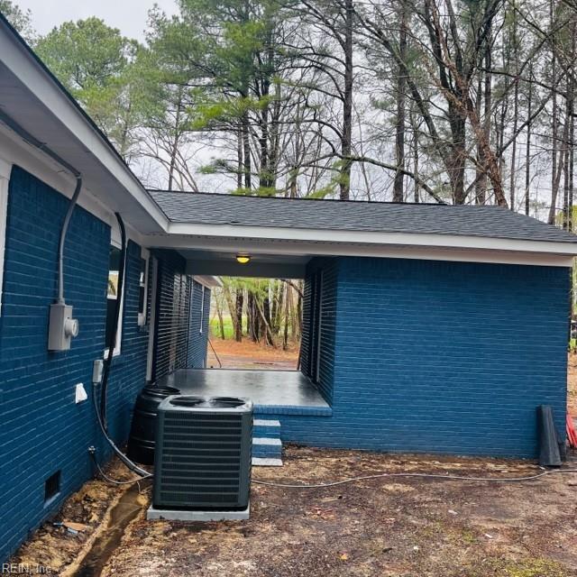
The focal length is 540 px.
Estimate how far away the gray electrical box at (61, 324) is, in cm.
350.7
